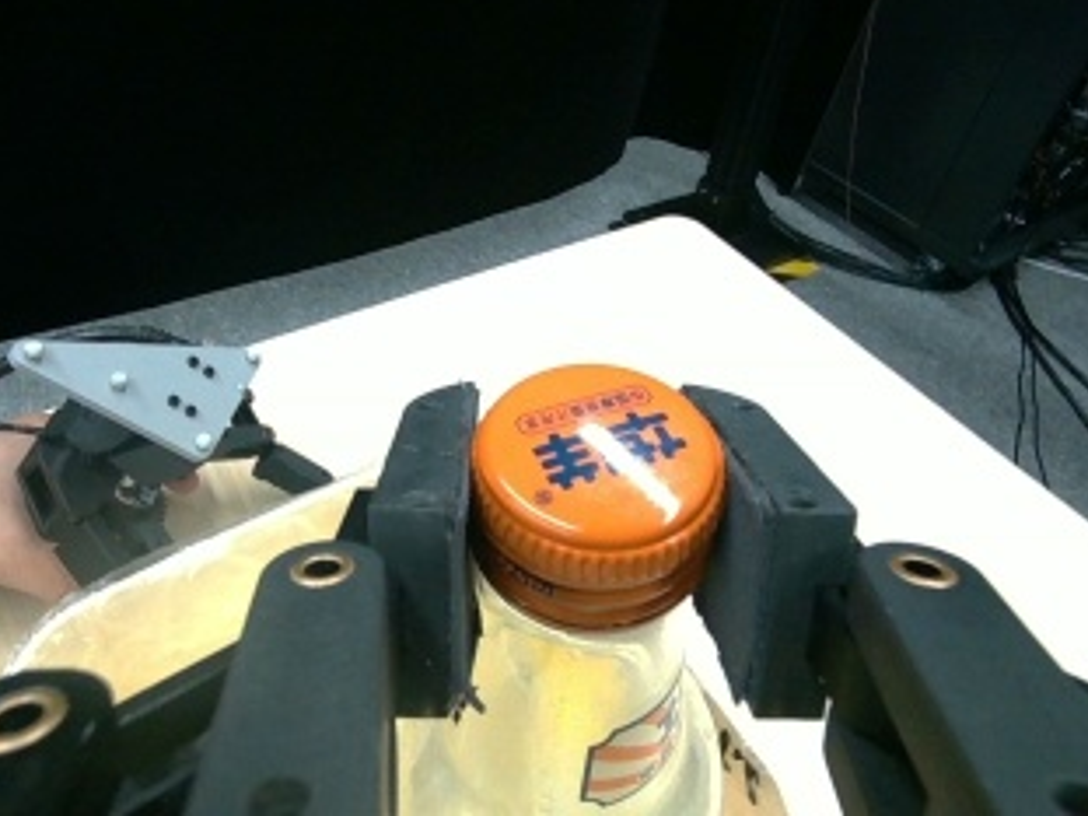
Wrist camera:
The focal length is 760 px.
For the orange cap at pixel <599, 457>, the width is 26 millimeters.
